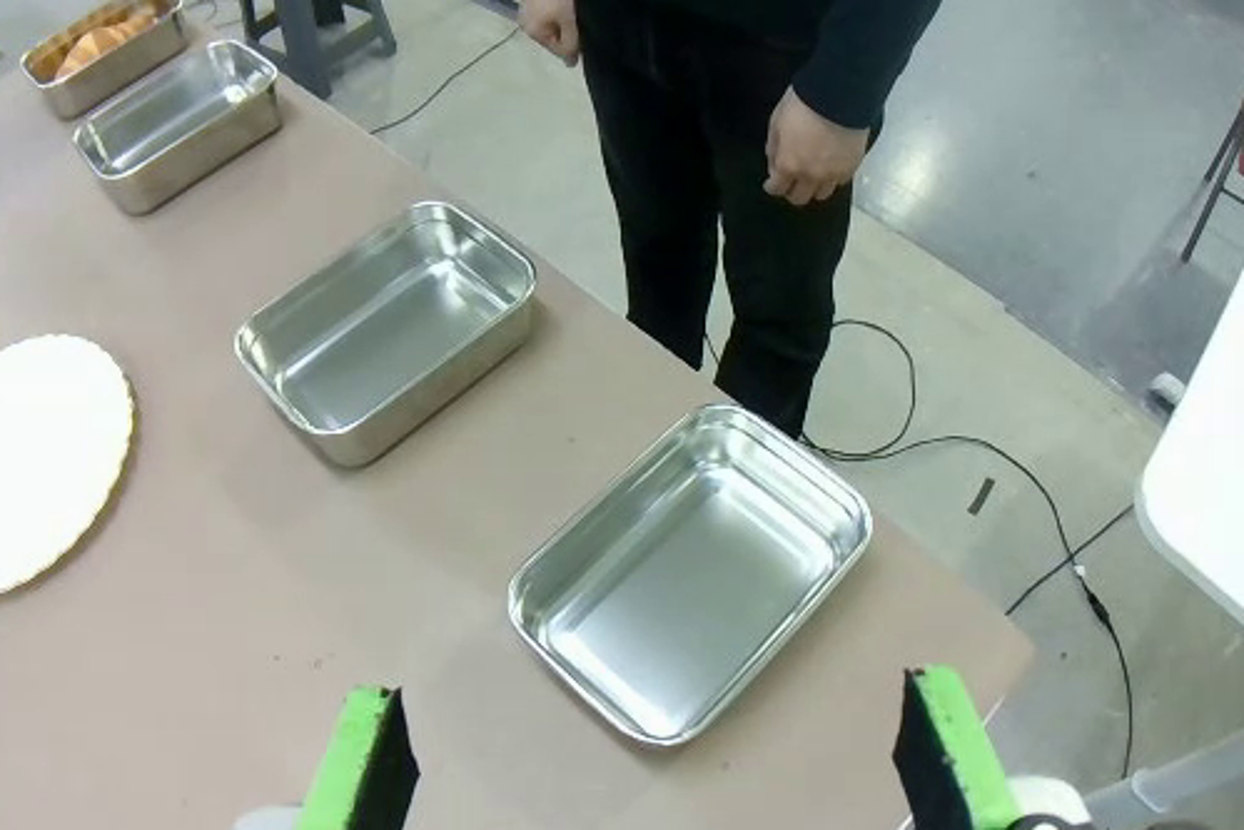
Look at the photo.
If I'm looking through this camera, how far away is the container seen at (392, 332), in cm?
61.8 cm.
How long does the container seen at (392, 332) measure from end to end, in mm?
191 mm.
